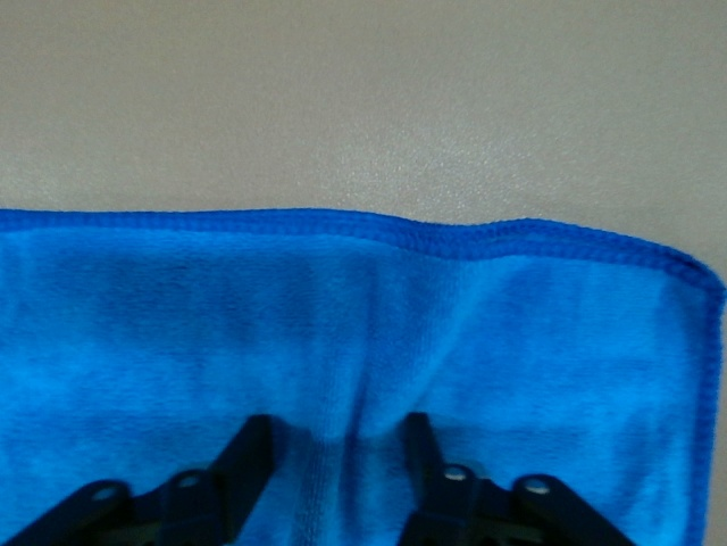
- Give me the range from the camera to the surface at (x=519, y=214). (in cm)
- Its depth is about 14.8 cm.
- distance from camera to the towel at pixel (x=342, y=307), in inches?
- Maybe 5.5 in.
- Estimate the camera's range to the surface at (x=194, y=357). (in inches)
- The depth is 5.5 in.
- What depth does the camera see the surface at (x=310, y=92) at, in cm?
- Estimated at 14.3 cm.
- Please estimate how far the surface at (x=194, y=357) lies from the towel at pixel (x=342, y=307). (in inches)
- My estimate is 2.0 in.
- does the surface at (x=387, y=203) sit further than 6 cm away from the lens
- yep
